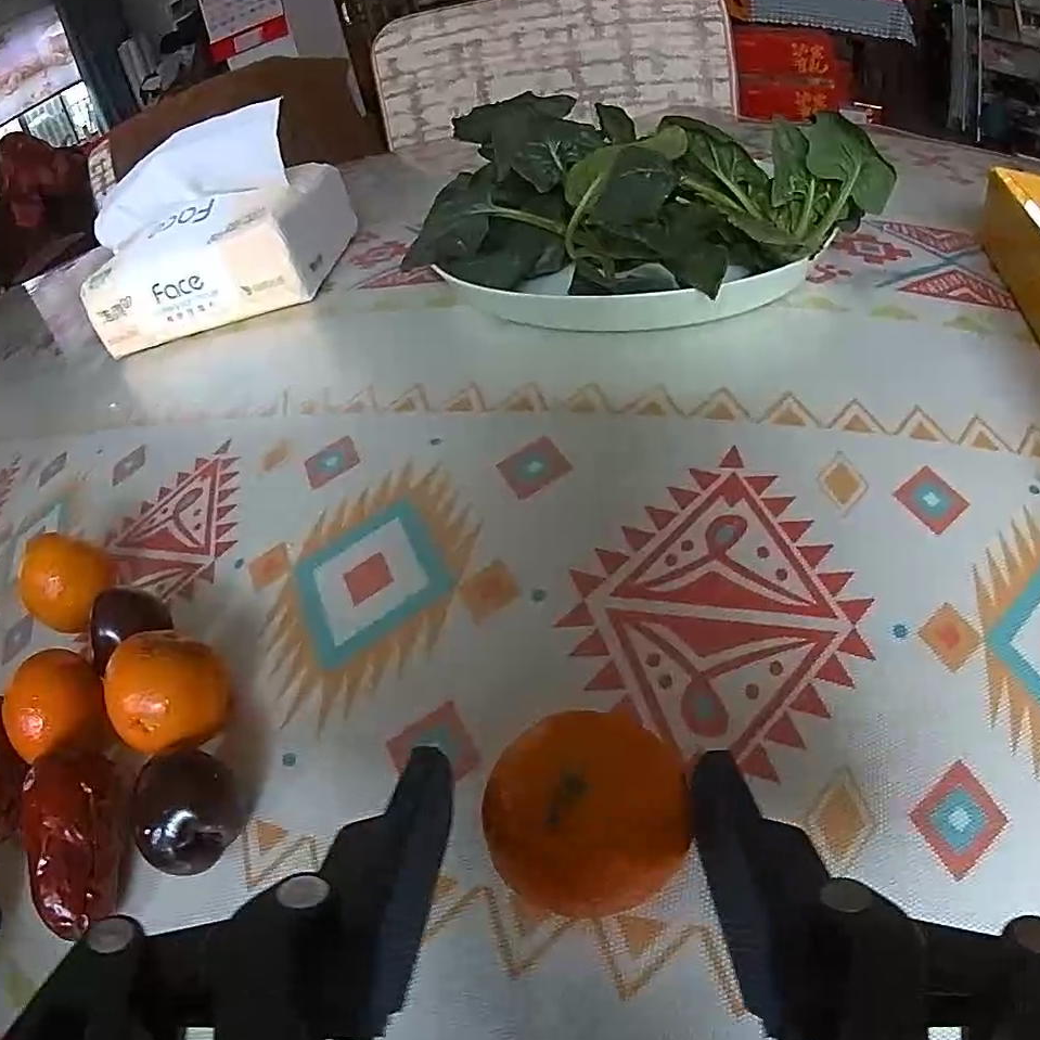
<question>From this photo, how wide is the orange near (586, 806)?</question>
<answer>I'd estimate 3.4 cm.</answer>
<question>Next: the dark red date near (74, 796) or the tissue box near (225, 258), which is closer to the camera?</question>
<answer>The dark red date is the nearer one.</answer>
